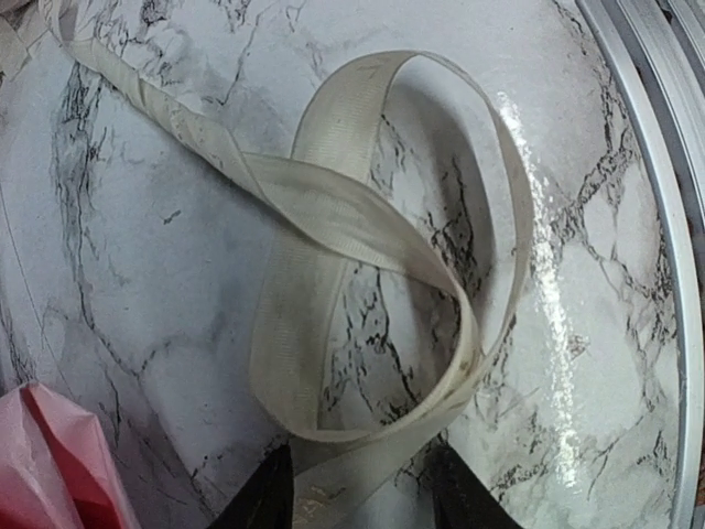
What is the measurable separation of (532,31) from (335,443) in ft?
0.46

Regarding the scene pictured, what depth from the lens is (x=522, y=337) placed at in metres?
0.09

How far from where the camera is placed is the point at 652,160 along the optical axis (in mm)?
85

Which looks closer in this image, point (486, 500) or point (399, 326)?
point (486, 500)

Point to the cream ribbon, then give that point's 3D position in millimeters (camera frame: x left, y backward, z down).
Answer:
(329,208), at (8, -102, -17)

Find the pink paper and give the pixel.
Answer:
(45, 463)

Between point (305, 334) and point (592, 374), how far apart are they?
0.08 m

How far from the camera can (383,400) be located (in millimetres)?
98

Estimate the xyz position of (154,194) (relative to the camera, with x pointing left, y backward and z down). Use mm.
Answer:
(71, -114, -27)

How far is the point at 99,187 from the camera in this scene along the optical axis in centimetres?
12.0

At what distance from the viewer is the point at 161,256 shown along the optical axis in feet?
0.37

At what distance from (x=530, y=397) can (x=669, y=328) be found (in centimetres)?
4.9

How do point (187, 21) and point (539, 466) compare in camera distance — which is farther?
point (187, 21)

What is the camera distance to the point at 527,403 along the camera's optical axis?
91mm

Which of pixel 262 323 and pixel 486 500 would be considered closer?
pixel 486 500

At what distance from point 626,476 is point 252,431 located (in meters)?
0.12

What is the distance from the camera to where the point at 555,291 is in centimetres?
9.0

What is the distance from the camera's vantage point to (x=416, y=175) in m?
0.10

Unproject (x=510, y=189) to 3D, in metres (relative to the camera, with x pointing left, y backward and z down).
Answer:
(-0.041, -0.093, -0.022)
